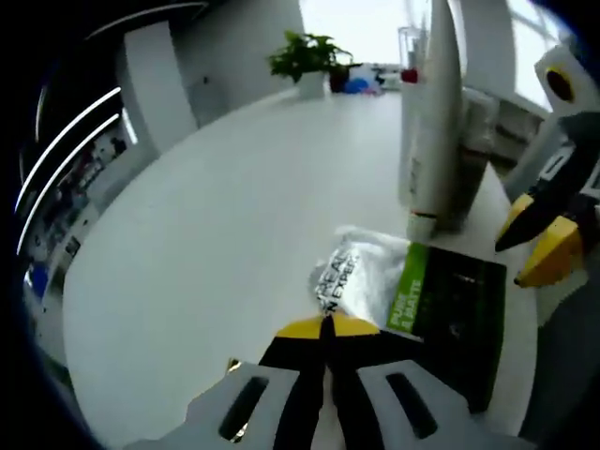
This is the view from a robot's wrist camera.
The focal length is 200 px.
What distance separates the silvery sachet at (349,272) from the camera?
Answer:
14.6 cm
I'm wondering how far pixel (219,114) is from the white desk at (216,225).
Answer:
302.4 cm
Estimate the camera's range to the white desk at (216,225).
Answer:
21.6 cm
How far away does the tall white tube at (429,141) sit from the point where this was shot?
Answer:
9.5 cm
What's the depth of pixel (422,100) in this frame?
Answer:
8.5 cm
